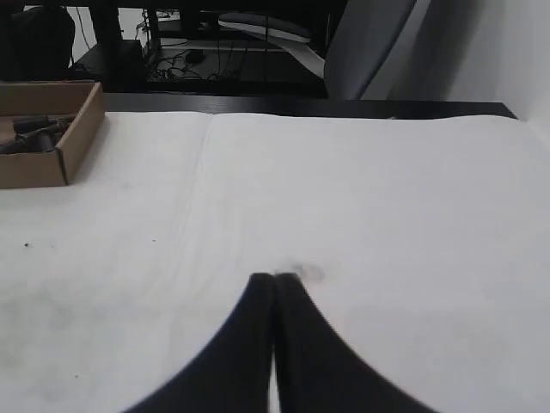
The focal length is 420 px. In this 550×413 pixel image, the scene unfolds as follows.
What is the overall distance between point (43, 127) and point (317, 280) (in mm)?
350

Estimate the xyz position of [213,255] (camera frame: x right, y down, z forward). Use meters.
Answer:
(-0.049, 0.053, 0.331)

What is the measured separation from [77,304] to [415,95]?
0.789 m

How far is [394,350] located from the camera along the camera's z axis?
268mm

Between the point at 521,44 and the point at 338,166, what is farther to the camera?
the point at 521,44

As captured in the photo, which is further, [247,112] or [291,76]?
[291,76]

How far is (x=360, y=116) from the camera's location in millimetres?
534

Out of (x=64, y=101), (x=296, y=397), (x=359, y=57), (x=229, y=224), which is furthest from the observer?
(x=359, y=57)

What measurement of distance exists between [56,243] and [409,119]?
41.3 cm

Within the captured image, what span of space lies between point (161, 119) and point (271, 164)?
0.166 metres

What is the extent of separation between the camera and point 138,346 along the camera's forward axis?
0.266m

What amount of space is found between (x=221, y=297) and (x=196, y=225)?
8.1cm

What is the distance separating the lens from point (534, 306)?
0.298 metres

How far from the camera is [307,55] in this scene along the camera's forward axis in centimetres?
120.5

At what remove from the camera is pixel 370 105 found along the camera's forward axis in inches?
22.07

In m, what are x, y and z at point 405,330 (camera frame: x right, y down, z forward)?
(0.085, 0.094, 0.280)

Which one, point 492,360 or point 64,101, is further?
point 64,101

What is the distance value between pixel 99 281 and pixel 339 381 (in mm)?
278

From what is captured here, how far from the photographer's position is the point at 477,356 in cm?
26.6

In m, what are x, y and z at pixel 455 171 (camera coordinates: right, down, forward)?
(0.184, -0.016, 0.436)

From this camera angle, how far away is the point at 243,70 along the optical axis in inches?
99.67

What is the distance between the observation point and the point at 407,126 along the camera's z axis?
0.513 metres

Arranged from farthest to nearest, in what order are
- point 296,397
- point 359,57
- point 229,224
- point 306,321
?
point 359,57 > point 229,224 > point 306,321 > point 296,397
